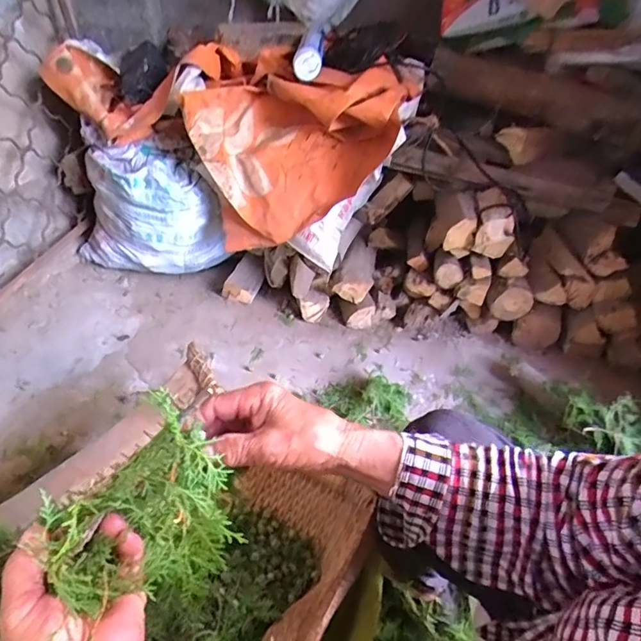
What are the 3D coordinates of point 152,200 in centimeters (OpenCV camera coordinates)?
(-42.0, -30.0, 118.9)

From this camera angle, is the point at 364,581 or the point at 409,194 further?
the point at 409,194

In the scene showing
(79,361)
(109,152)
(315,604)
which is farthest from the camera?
(109,152)

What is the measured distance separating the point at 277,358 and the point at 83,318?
0.53 meters

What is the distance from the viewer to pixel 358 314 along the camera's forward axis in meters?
1.26

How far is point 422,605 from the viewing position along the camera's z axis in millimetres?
688

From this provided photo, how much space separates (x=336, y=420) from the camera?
0.36 metres

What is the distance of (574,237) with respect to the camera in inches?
49.72

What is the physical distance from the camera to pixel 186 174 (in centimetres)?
121.5

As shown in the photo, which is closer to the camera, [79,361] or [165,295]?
[79,361]

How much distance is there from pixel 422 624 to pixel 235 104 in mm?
1102

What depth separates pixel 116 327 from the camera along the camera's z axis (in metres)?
1.24

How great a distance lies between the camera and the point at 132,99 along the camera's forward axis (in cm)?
123.3

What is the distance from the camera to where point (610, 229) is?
113.5 centimetres

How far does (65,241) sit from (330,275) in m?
0.80

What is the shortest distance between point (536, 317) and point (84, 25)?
1.54 metres

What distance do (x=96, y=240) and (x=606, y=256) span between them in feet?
4.48

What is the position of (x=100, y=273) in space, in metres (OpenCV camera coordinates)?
(-0.657, -0.141, 1.415)

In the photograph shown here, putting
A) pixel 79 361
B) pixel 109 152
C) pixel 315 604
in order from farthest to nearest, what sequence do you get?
pixel 109 152 > pixel 79 361 > pixel 315 604

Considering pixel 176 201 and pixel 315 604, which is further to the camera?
pixel 176 201

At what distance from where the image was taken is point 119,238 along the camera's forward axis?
1311 millimetres

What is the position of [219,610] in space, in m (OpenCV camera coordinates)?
(-0.120, 0.344, 0.562)

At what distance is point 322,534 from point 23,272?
1102 mm
